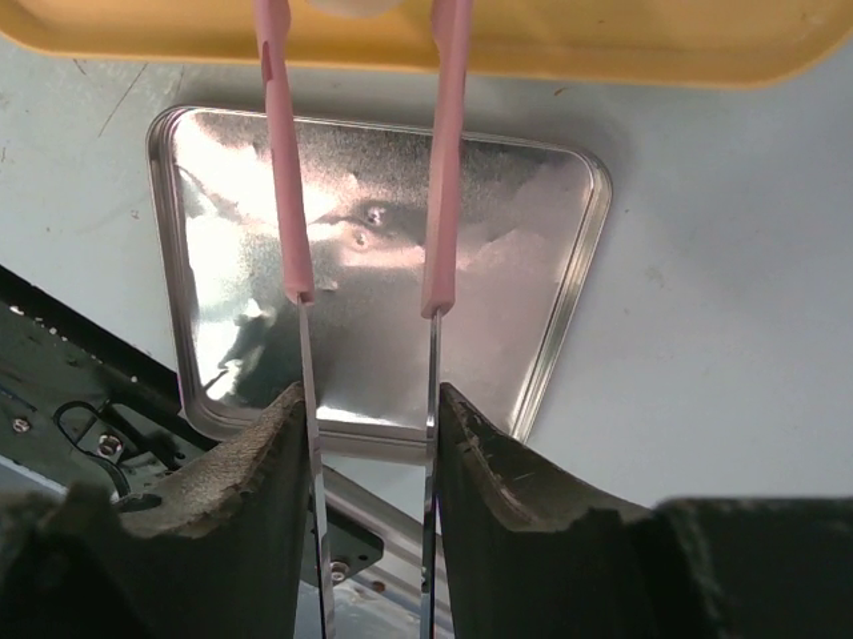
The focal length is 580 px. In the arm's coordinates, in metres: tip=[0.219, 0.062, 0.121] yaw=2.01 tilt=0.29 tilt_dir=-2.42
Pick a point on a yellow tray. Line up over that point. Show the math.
Yellow tray: at (699, 43)
Where the gripper would land: (395, 208)
Offset right in the picture: about 0.106 m
Offset up in the picture: about 0.064 m
Picture right, in the arm's axes = (cos(yaw), sin(yaw)) = (cos(2.01), sin(2.01)) = (-0.425, 0.905)
Picture up, in the arm's axes = (-sin(yaw), cos(yaw)) = (-0.905, -0.425)
Move = offset right * picture right + offset up * picture up = 0.106 * (-0.425, 0.905) + 0.064 * (-0.905, -0.425) = (-0.103, 0.069) m
Goal = tip + move = (0.219, 0.062) + (-0.103, 0.069) = (0.116, 0.131) m
Length of the move = sqrt((-0.103)^2 + 0.069^2) = 0.124 m
Lined up to begin with (within 0.02 m)? 0.124 >= 0.02, so no
